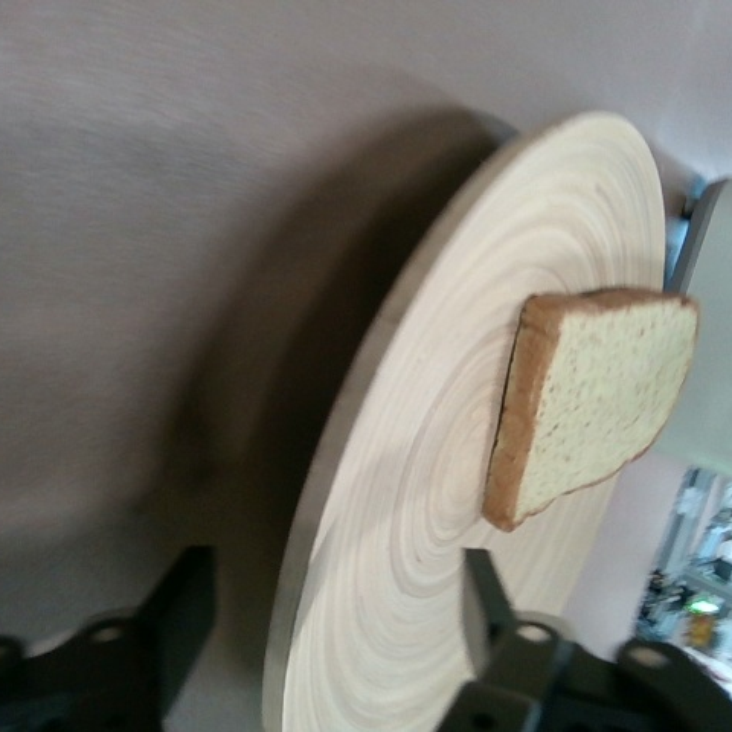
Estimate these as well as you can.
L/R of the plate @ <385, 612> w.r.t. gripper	right
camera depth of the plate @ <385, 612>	23 cm
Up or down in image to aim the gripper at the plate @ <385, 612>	down
